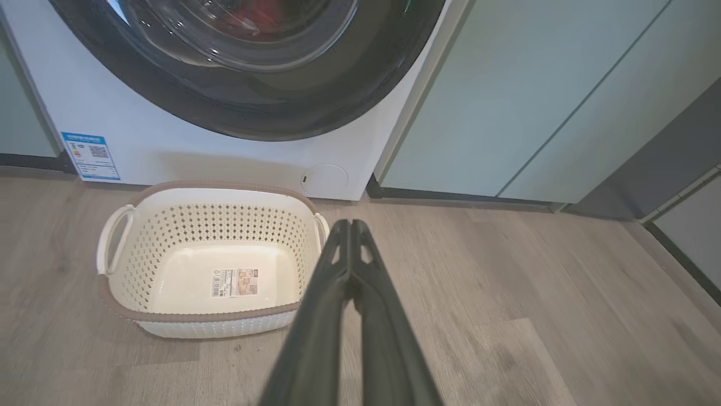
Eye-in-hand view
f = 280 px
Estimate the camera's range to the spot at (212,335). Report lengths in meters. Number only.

0.414

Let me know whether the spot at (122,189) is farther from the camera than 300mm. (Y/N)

Y

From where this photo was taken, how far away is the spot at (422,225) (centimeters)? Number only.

80.6

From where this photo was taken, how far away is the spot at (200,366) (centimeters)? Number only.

42.0

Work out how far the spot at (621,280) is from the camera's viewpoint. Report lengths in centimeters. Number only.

93.1

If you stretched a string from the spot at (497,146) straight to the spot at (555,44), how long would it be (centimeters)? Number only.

25.2

